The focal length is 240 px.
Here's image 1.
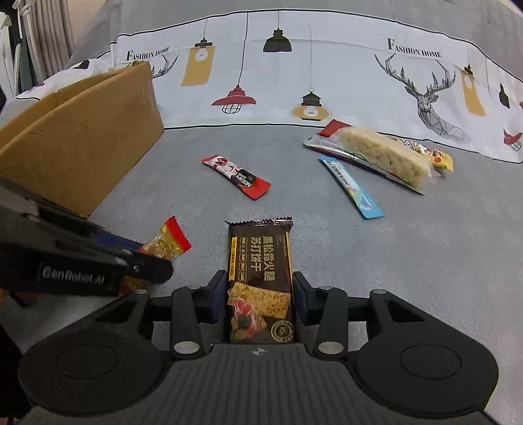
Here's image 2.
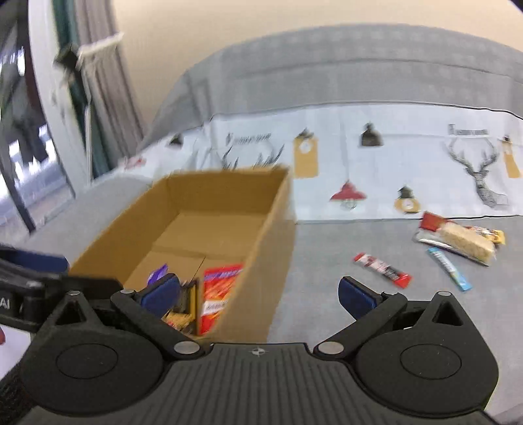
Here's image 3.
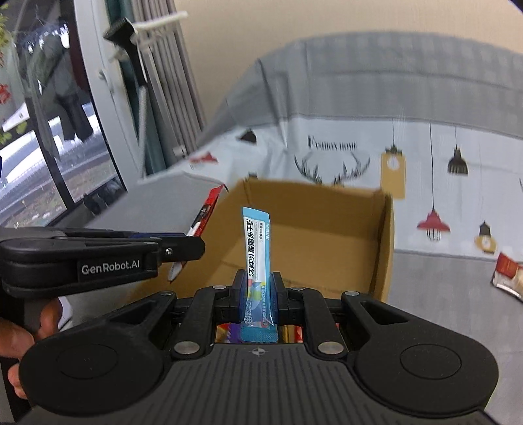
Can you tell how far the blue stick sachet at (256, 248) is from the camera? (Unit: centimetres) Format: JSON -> {"answer_cm": 14}
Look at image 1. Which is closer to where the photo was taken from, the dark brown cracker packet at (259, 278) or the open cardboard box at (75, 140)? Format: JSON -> {"answer": "dark brown cracker packet"}
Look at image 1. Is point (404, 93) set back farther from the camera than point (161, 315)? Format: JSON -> {"answer": true}
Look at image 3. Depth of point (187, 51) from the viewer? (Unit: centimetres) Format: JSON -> {"answer_cm": 86}
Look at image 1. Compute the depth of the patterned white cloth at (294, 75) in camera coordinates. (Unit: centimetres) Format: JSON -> {"answer_cm": 39}
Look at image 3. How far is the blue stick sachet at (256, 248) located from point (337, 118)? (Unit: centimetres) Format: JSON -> {"answer_cm": 53}
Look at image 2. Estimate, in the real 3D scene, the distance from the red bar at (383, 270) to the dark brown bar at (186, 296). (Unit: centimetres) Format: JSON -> {"answer_cm": 30}
